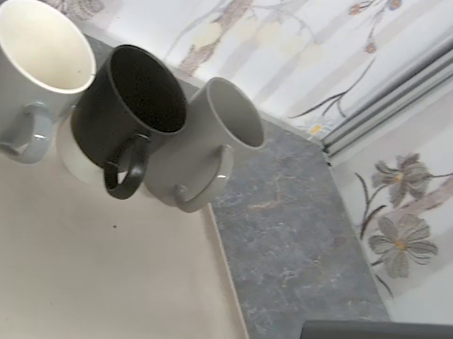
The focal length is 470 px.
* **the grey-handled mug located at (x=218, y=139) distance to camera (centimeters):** 42
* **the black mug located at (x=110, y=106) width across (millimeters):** 73
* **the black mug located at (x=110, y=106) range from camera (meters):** 0.37
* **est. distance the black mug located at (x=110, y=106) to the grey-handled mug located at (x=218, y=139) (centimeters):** 11
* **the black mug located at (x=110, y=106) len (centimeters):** 10
